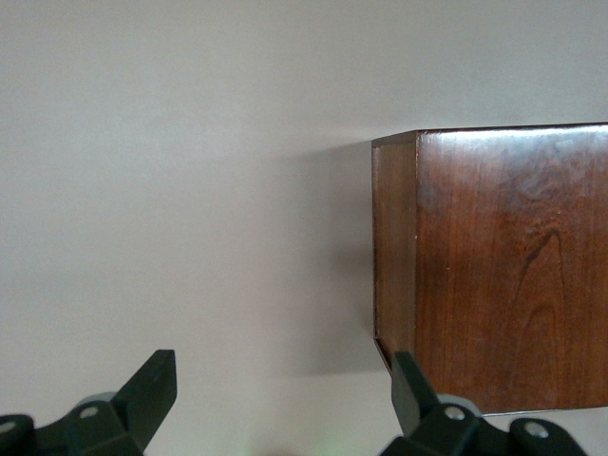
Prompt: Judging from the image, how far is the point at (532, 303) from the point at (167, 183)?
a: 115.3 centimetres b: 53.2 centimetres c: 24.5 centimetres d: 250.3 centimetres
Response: b

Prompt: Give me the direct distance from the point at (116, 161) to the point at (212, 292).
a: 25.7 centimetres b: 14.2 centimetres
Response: a

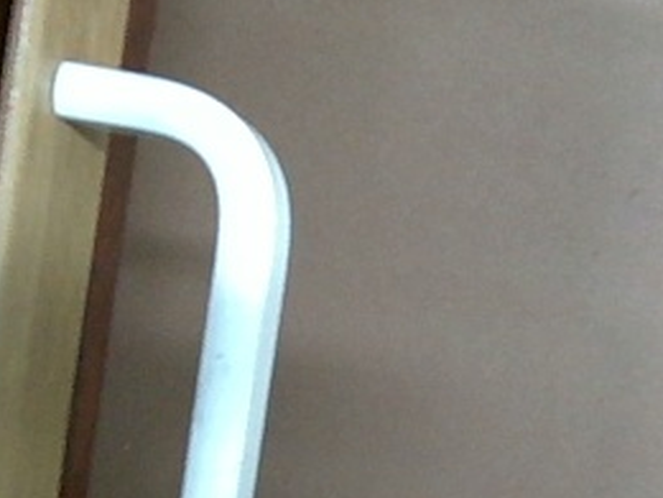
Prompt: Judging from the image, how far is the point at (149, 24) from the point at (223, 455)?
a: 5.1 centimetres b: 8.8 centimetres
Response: b

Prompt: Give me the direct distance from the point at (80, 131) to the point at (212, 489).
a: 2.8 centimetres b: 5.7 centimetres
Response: b

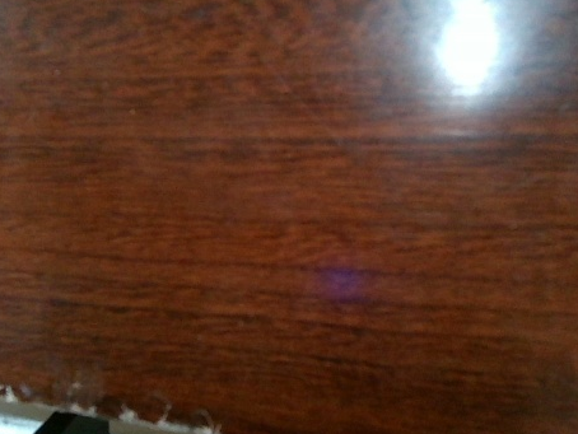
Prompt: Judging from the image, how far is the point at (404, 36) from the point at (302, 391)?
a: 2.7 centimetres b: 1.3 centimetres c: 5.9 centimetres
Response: c

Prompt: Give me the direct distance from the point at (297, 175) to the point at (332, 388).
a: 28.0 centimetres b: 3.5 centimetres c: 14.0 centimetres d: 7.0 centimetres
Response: b

